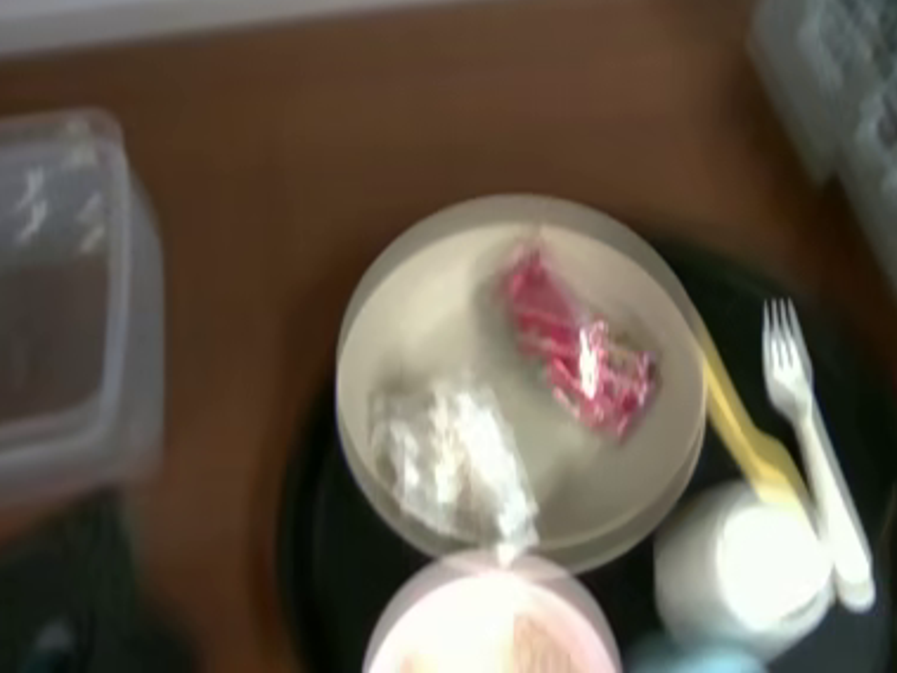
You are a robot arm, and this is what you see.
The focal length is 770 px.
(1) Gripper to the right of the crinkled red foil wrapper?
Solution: no
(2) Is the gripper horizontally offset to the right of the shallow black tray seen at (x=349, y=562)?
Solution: yes
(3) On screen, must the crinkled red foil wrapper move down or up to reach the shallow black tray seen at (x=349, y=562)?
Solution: down
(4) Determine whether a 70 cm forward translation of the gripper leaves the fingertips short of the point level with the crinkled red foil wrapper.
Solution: no
